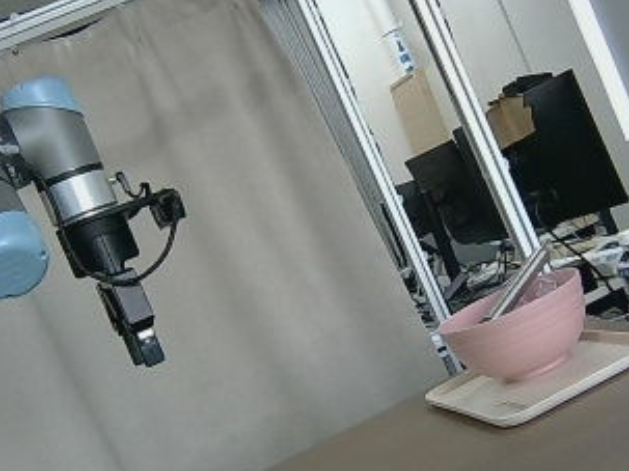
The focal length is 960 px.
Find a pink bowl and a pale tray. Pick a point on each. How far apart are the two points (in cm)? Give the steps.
Pink bowl: at (522, 345), depth ≈ 117.6 cm
Pale tray: at (503, 403), depth ≈ 115.0 cm
Difference across the image ≈ 7.3 cm
Depth difference = 117.6 − 115.0 = 2.6 cm
Distance = √(difference across the image² + depth difference²) = √(7.3² + 2.6²) = 7.7 cm
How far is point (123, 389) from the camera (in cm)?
193.0
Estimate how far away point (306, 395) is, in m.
1.99
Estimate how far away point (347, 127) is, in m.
2.10
